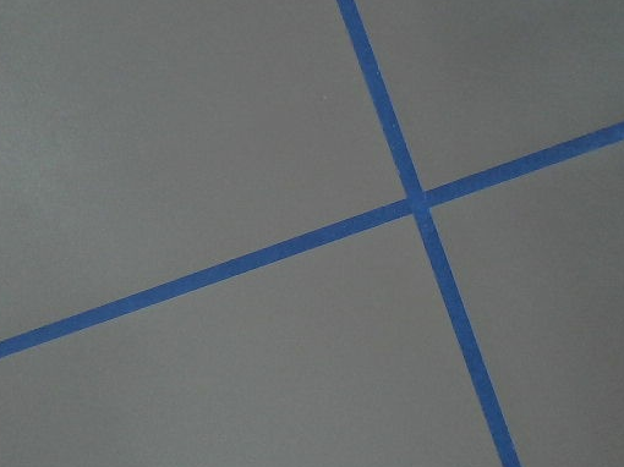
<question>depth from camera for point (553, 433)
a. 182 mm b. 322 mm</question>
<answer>b.</answer>
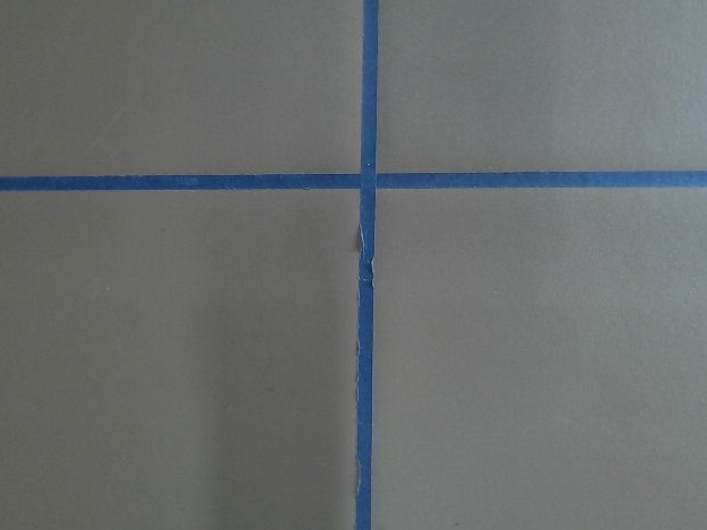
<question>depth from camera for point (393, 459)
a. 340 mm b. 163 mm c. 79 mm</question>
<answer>a.</answer>
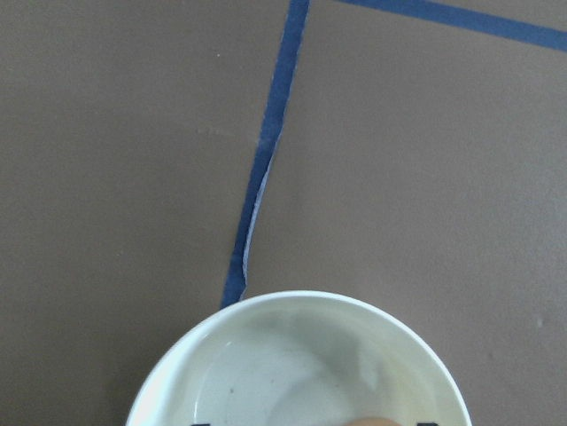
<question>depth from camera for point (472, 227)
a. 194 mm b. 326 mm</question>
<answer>a.</answer>
